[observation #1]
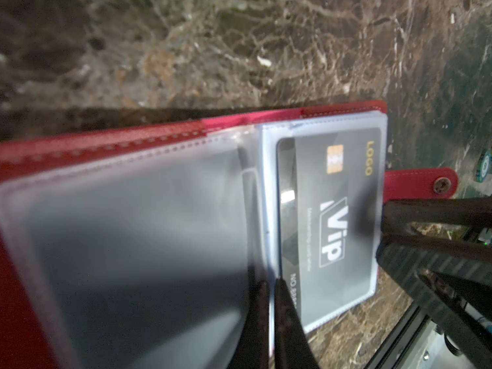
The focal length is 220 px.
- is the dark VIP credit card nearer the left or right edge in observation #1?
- right
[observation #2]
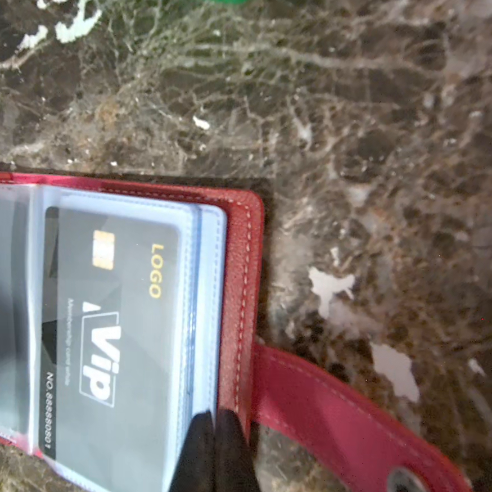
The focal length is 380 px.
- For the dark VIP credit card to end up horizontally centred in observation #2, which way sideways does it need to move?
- right
